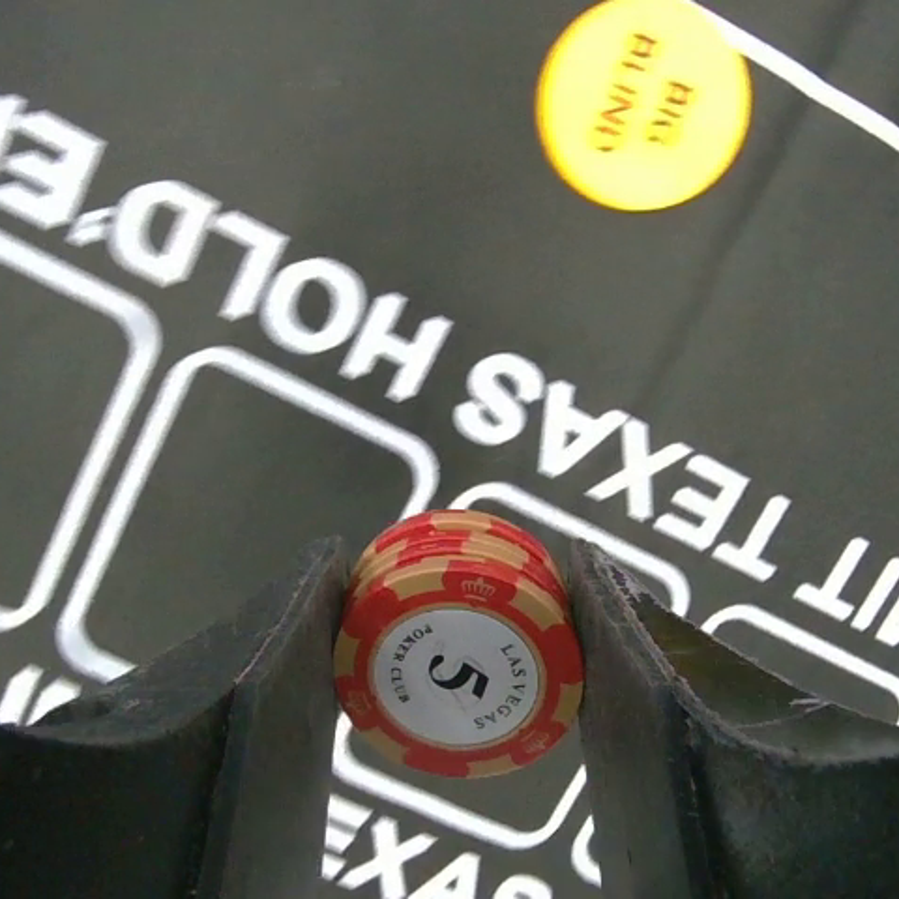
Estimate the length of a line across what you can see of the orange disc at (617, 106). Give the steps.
Physical size: about 5.3 cm
Endpoints: (536, 106), (751, 106)
Apparent size = 751 - 536 = 215 px
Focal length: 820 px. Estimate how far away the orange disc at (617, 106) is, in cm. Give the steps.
Depth = focal length * physical size / apparent size = 820 * 5.3 / 215 = 20.2 cm
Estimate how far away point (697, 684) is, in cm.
8.2
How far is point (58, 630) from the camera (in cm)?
21.6
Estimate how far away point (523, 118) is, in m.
0.197
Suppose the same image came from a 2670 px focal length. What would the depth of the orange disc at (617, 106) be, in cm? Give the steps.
Depth = focal length * physical size / apparent size = 2670 * 5.3 / 215 = 65.8 cm
